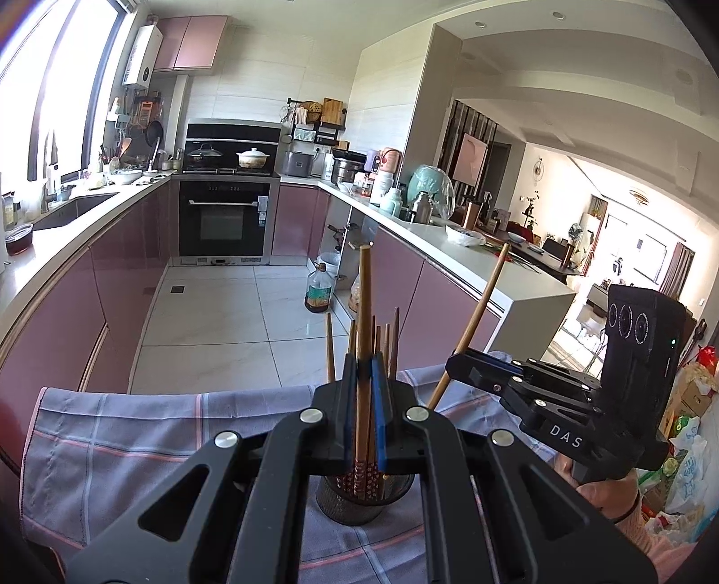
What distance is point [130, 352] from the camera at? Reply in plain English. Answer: Roughly 0.95m from the viewpoint.
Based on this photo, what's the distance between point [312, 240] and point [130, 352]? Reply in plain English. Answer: 1.79m or so.
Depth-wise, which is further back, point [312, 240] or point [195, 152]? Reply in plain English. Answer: Point [312, 240].
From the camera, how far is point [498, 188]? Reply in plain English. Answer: That's 3.93m.
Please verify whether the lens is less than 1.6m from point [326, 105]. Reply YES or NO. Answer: NO
